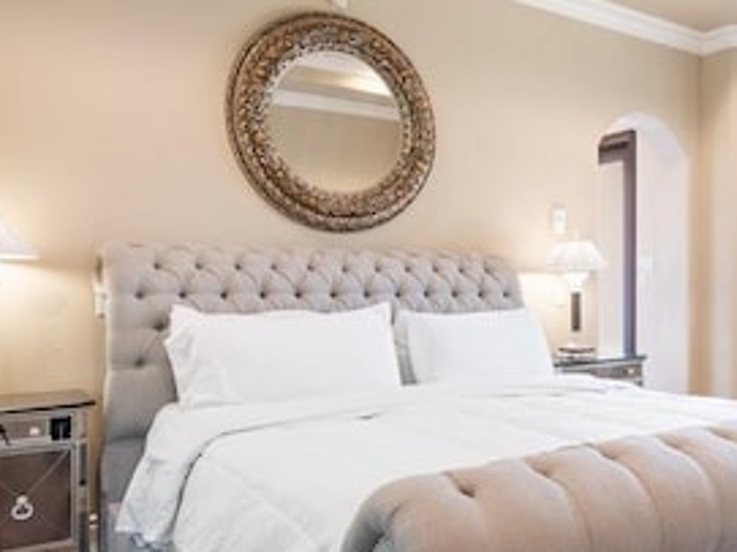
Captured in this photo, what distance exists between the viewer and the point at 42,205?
10.3 feet

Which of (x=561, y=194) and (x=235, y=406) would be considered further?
(x=561, y=194)

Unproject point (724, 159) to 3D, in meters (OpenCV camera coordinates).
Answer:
(2.42, -0.80, 4.65)

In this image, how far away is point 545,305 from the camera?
4326 mm

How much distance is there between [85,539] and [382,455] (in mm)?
1475

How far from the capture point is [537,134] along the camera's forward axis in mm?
4252

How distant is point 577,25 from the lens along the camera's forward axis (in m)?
4.39

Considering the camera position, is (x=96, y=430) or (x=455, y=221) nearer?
(x=96, y=430)

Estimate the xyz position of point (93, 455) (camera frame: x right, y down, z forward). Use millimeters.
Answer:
(-1033, 712, 3191)

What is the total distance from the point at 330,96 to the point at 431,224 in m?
0.81

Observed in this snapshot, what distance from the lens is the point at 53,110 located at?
318 centimetres

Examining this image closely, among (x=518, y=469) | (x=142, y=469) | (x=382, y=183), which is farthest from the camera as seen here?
(x=382, y=183)

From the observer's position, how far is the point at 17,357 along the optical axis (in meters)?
3.11

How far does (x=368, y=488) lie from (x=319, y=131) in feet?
7.78

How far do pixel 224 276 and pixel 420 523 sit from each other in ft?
7.68

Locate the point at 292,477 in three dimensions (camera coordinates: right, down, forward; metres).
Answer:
(-0.15, 0.45, 1.72)

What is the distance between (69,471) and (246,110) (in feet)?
5.30

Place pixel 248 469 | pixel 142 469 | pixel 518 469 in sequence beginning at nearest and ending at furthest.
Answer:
1. pixel 518 469
2. pixel 248 469
3. pixel 142 469

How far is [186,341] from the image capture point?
9.54 feet

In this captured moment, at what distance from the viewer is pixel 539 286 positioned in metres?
4.29

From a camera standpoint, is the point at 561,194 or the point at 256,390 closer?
the point at 256,390

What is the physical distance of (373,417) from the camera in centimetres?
239

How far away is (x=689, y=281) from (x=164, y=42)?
357 cm
